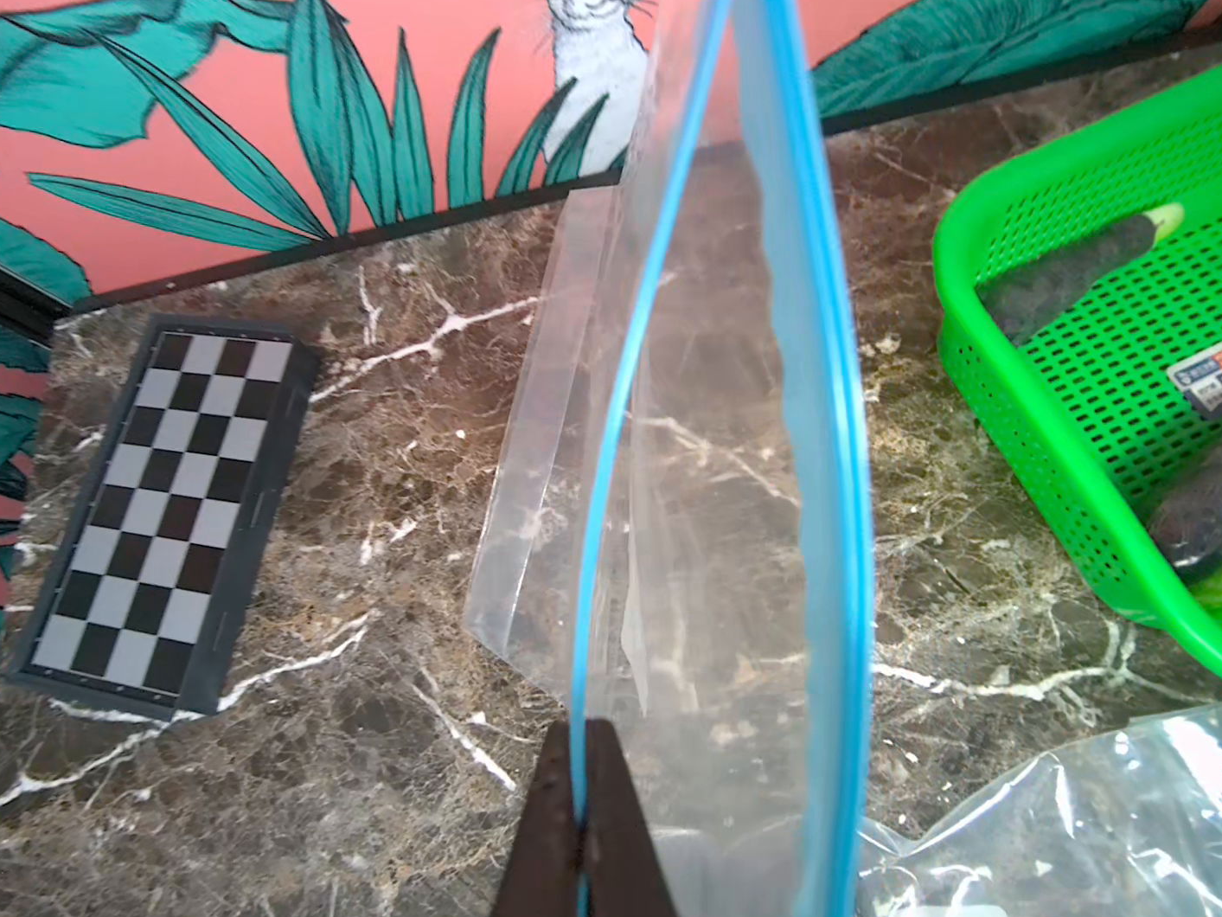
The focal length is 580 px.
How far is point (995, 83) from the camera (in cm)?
46.0
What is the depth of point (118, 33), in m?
0.35
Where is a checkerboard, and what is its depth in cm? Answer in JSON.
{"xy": [150, 583], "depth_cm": 37.6}
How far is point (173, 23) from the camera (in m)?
0.35
